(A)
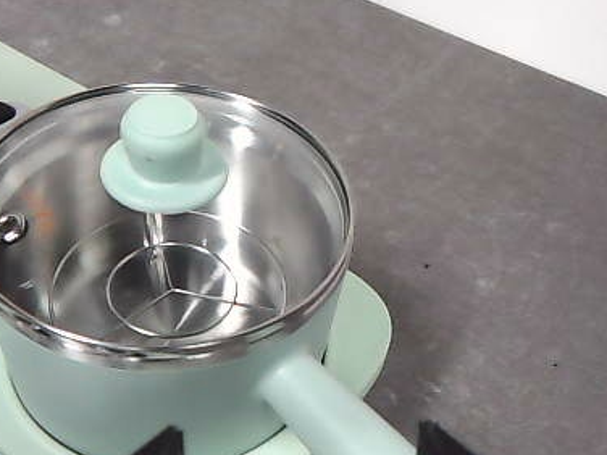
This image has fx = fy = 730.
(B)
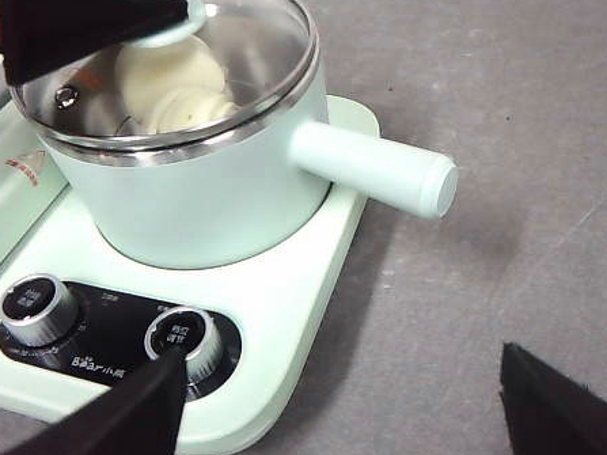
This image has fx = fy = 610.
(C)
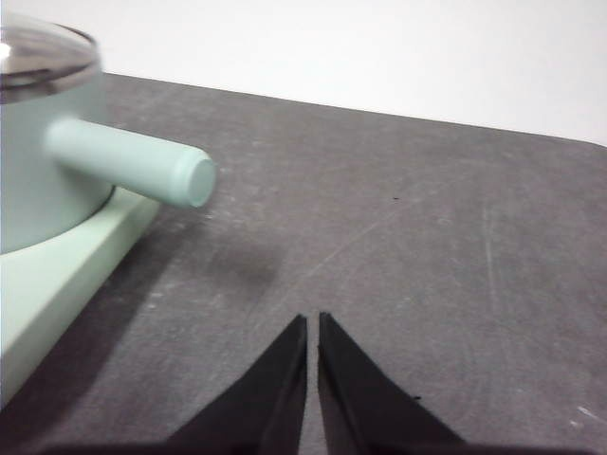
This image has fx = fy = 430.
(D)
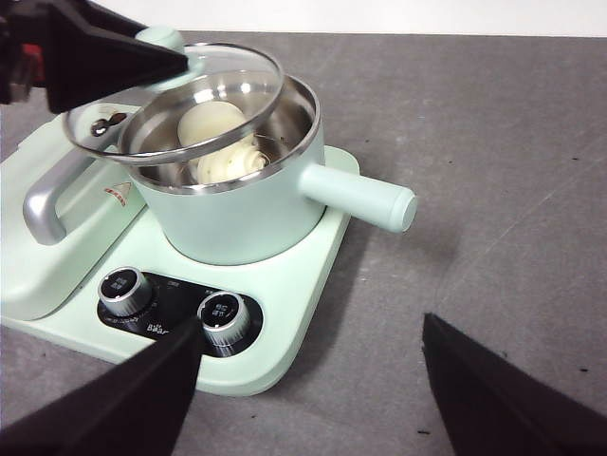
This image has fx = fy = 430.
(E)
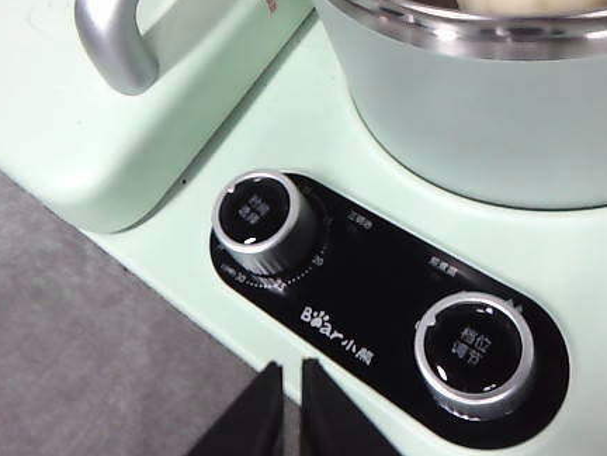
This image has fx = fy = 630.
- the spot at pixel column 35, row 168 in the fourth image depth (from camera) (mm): 414
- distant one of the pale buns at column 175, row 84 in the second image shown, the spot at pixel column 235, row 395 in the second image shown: pale buns at column 175, row 84 in the second image shown
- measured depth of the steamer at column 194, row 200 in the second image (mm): 305
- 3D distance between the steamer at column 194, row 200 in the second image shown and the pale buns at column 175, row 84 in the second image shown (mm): 82
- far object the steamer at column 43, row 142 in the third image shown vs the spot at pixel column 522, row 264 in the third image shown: spot at pixel column 522, row 264 in the third image shown
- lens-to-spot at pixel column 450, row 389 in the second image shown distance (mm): 333
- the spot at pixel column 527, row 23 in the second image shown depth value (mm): 557
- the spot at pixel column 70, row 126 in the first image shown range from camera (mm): 333
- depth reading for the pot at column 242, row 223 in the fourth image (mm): 310
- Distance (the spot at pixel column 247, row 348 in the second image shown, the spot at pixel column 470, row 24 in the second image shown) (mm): 408
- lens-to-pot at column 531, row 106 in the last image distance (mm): 161
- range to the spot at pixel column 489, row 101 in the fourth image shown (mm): 549
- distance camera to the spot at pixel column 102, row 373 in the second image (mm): 307
